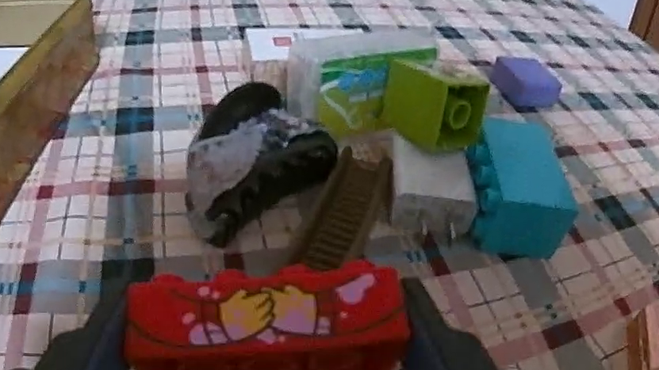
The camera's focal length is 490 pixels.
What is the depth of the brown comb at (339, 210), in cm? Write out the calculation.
Physical span ≈ 2.4 cm
Edges: (319, 201), (373, 227)
Span in pixels = sqrt((373 - 319)^2 + (227 - 201)^2) = 60 px
Depth = focal length * physical span / span in pixels = 490 * 2.4 / 60 = 19.6 cm
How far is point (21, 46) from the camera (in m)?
0.311
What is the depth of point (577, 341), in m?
0.158
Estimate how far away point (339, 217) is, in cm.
19.0
